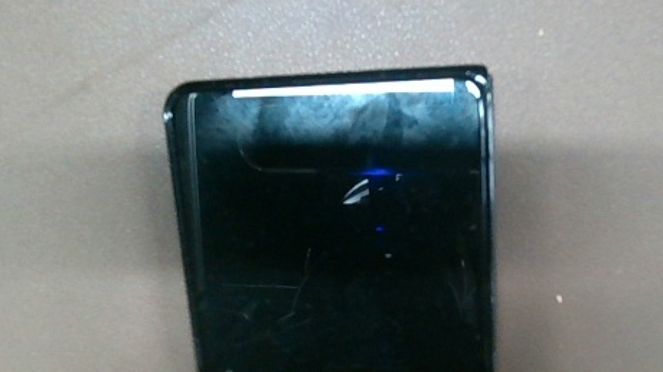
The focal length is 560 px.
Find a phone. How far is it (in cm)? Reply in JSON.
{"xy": [333, 195], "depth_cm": 12.0}
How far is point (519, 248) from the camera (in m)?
0.137
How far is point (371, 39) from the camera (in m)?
0.126
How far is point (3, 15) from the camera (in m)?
0.124
